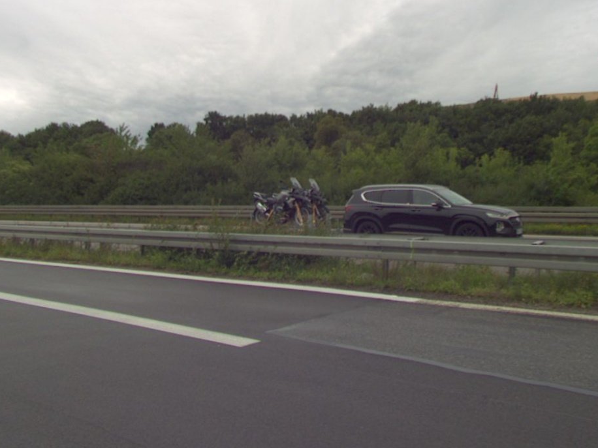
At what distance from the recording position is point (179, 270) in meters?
12.2

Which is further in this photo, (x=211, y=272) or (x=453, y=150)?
(x=453, y=150)

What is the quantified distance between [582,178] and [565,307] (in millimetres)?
24510

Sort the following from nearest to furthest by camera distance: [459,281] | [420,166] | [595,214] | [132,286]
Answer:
[459,281], [132,286], [595,214], [420,166]

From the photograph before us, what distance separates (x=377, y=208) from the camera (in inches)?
700

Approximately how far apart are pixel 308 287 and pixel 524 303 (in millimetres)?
3196

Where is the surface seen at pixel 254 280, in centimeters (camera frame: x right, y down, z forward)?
(-76, 93, 1109)

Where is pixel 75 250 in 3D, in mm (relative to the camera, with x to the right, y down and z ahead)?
(-5116, 595, 14612)

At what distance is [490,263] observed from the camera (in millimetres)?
9095

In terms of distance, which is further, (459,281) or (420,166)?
(420,166)

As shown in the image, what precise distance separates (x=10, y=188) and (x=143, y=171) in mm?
11762

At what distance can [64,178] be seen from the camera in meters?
44.3

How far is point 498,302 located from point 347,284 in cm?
237

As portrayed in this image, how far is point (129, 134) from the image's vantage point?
4600 cm

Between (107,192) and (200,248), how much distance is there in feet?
99.0

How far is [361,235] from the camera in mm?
12068

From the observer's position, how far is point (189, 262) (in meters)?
12.5

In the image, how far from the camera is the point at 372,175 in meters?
31.5

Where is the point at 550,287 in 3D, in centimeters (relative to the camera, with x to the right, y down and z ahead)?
(332, 82, 894)

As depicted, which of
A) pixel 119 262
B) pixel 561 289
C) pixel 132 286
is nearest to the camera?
pixel 561 289

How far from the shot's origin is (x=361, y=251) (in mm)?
10349

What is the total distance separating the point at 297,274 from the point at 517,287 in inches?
136

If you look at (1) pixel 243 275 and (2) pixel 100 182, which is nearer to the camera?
(1) pixel 243 275
